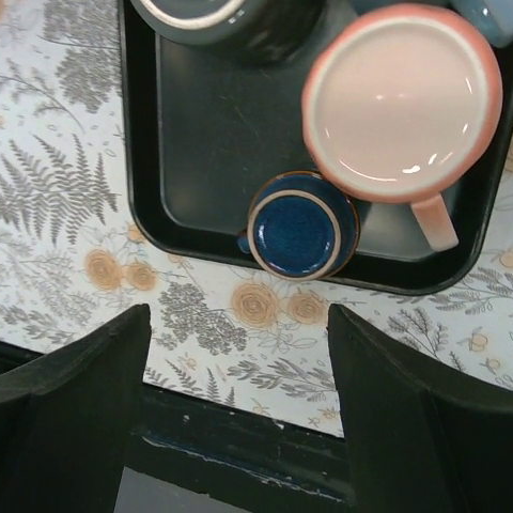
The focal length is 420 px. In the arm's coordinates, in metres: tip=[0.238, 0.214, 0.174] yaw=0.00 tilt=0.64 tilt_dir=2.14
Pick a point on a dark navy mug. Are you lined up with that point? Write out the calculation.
Dark navy mug: pixel (301, 234)
Where the gripper would land, going straight down: (298, 247)
Gap right in the image ~ 0.002 m
Gap up in the image ~ 0.008 m
Image right, in the arm's axes = (cos(yaw), sin(yaw)) = (cos(0.00), sin(0.00)) = (1.000, 0.000)
Image up, in the arm's axes = (-sin(yaw), cos(yaw)) = (0.000, 1.000)
Move = gap right * image right + gap up * image up = 0.002 * (1.000, 0.000) + 0.008 * (0.000, 1.000) = (0.002, 0.008) m
Target = tip + move = (0.238, 0.214) + (0.002, 0.008) = (0.240, 0.222) m
Length of the move = sqrt(0.002**2 + 0.008**2) = 0.008 m
Lined up (within 0.02 m)? 0.008 < 0.02, so yes
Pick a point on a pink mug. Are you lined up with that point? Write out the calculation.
Pink mug: pixel (402, 100)
Where the gripper would land, going straight down: (298, 247)
Gap right in the image ~ 0.044 m
Gap up in the image ~ 0.073 m
Image right, in the arm's axes = (cos(yaw), sin(yaw)) = (cos(0.00), sin(0.00)) = (1.000, 0.000)
Image up, in the arm's axes = (-sin(yaw), cos(yaw)) = (0.000, 1.000)
Move = gap right * image right + gap up * image up = 0.044 * (1.000, 0.000) + 0.073 * (0.000, 1.000) = (0.044, 0.073) m
Target = tip + move = (0.238, 0.214) + (0.044, 0.073) = (0.282, 0.287) m
Length of the move = sqrt(0.044**2 + 0.073**2) = 0.085 m
Lined up (within 0.02 m)? 0.085 >= 0.02, so no
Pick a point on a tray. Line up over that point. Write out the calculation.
Tray: pixel (214, 123)
Where the gripper would land, going straight down: (298, 247)
Gap right in the image ~ -0.083 m
Gap up in the image ~ 0.059 m
Image right, in the arm's axes = (cos(yaw), sin(yaw)) = (cos(0.00), sin(0.00)) = (1.000, 0.000)
Image up, in the arm's axes = (-sin(yaw), cos(yaw)) = (0.000, 1.000)
Move = gap right * image right + gap up * image up = -0.083 * (1.000, 0.000) + 0.059 * (0.000, 1.000) = (-0.083, 0.059) m
Target = tip + move = (0.238, 0.214) + (-0.083, 0.059) = (0.155, 0.273) m
Length of the move = sqrt((-0.083)**2 + 0.059**2) = 0.102 m
Lined up already (within 0.02 m)? 0.102 >= 0.02, so no
